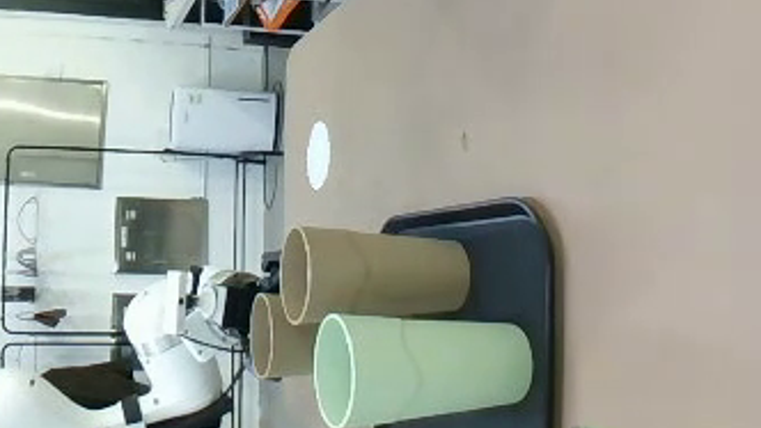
Width-wise, the mint cup near (386, 369) comes in at three inches.
A straight line from the tan cup near (333, 271) to the mint cup near (386, 369) would be five inches long.
End to end, the mint cup near (386, 369) spans about seven inches.
Given the mint cup near (386, 369) and the tan cup near (333, 271), the farther one from the lens is the tan cup.
